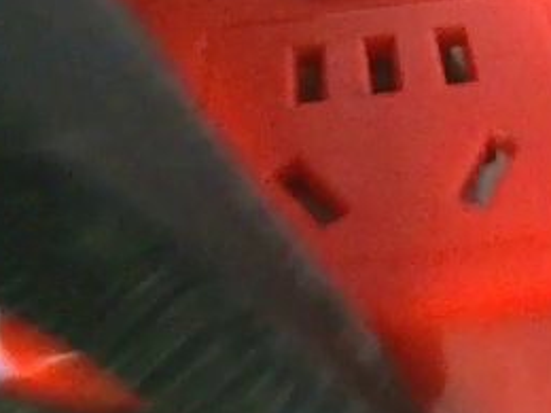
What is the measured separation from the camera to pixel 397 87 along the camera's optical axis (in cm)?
7.5

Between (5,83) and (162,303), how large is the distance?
1.4 centimetres

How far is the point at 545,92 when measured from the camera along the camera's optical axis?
69mm

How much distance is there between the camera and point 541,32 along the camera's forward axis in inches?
2.94

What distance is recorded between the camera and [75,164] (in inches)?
1.50

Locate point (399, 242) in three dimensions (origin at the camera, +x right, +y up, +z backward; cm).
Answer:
(0.9, -0.2, -6.2)

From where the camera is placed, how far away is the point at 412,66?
0.07m

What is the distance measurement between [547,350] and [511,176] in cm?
1.3

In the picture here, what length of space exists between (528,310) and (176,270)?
0.03 metres

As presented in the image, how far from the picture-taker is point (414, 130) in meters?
0.07

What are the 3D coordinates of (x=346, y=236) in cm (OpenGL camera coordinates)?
(0.5, -0.2, -6.3)

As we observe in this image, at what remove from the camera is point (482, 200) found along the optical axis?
0.06 meters

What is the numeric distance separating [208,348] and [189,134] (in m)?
0.01

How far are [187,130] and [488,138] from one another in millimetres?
30

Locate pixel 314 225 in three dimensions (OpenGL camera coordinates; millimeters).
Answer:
(3, -1, -65)

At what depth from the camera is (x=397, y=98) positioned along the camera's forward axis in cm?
7.2

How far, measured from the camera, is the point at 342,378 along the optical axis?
52 mm
